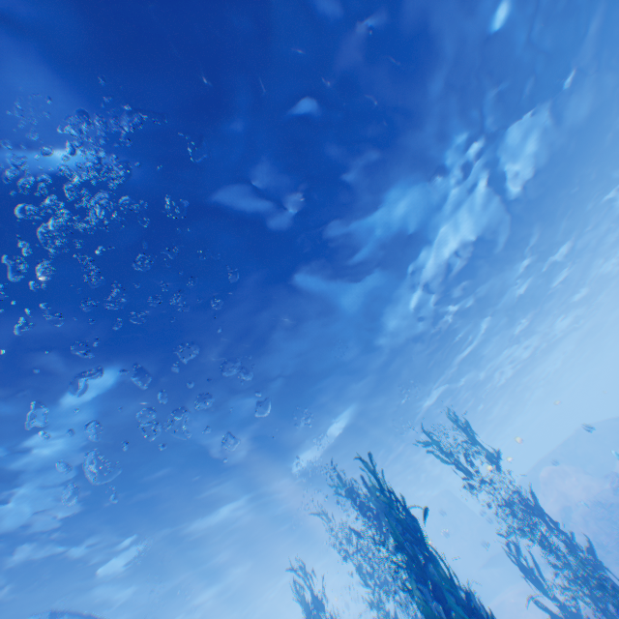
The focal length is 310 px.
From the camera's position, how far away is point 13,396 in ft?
24.9

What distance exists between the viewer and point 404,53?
764cm

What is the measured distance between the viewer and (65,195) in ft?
19.5

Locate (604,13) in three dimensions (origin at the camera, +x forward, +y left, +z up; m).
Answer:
(10.16, -9.66, 9.73)

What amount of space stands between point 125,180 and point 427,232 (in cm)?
1011

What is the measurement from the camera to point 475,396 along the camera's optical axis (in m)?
29.1

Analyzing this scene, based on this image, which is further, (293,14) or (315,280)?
(315,280)

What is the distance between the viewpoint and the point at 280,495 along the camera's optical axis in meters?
19.3

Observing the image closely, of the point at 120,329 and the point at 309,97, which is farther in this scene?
the point at 120,329

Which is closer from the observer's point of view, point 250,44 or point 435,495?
point 250,44

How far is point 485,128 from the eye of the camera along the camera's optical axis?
10398 millimetres

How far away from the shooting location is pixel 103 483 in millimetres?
10836

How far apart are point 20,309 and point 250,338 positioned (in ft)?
18.9

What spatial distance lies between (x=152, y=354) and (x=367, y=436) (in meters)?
16.5

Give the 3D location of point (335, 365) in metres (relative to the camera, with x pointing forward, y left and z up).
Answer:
(14.02, -1.16, -2.52)

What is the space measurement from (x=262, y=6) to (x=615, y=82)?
1536 centimetres

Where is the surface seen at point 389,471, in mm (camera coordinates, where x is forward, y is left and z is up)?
(28891, -7448, -15122)

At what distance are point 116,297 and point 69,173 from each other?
2.83m

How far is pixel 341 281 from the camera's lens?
1114 cm

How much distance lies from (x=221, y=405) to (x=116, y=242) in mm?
7126

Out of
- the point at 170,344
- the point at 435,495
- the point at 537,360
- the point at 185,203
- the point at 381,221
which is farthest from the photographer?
the point at 435,495

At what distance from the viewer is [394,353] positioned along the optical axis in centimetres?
1620

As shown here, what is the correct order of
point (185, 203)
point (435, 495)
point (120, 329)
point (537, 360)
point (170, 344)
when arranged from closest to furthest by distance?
point (185, 203) < point (120, 329) < point (170, 344) < point (537, 360) < point (435, 495)
